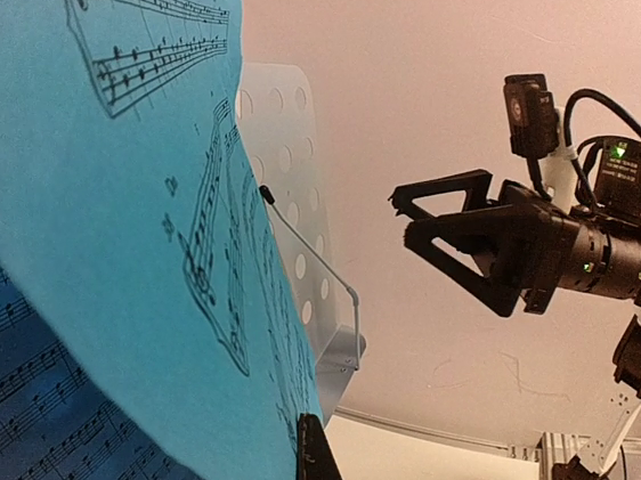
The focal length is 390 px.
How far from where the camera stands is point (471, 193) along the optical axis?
27.5 cm

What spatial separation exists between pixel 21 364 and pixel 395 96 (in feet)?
2.077

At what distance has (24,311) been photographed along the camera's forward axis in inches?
4.17

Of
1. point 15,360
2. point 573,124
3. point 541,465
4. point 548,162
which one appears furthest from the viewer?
point 541,465

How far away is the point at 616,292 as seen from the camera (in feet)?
0.753

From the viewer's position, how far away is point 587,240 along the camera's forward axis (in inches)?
8.72

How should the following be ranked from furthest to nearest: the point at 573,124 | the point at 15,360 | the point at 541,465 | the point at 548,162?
the point at 541,465, the point at 573,124, the point at 548,162, the point at 15,360

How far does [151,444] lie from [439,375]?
71.8 centimetres

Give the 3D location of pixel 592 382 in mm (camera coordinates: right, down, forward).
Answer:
(575, 300, 643)

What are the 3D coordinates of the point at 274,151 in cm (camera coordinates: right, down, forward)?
(-3.2, -6.2, 26.4)

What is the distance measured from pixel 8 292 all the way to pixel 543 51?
2.260ft

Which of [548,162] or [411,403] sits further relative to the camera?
[411,403]

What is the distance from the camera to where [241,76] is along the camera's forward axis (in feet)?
0.728

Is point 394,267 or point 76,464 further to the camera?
point 394,267

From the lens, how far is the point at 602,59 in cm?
46.2

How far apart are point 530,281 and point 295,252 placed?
0.169 meters

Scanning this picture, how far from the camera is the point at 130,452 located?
14.5cm

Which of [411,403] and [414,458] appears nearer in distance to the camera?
[414,458]

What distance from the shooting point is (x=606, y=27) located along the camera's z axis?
0.441 metres

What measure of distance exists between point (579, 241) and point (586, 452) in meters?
0.513

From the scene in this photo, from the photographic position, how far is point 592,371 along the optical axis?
2.087ft

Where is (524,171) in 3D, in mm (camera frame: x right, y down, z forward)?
(339, -111, 578)

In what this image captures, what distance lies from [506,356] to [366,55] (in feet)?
2.066
